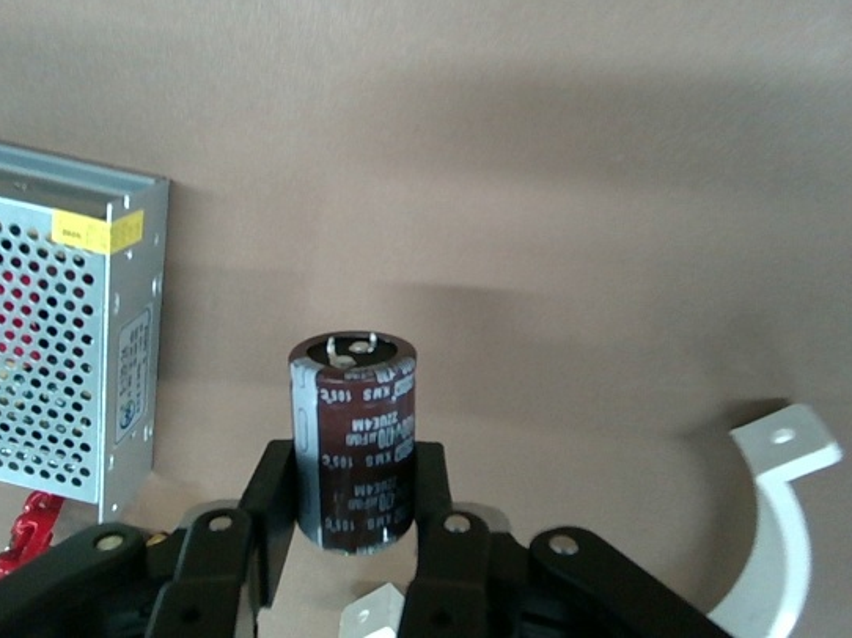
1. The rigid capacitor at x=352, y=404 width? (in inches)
I'd put it at 1.1 inches.
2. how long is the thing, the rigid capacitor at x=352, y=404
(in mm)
Probably 52 millimetres.
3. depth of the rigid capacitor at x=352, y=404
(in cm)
I'd say 13.3 centimetres.
